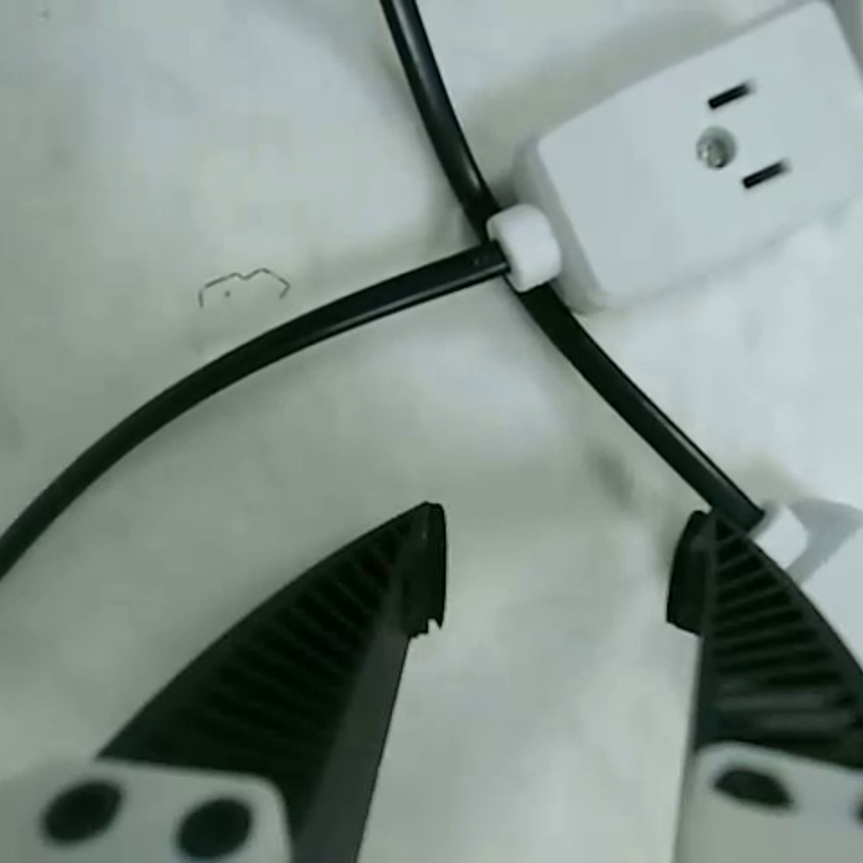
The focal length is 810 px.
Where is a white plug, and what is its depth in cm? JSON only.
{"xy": [748, 139], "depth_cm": 11.7}
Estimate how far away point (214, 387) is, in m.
0.120
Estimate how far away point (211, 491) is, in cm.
13.3
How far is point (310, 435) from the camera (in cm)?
13.4
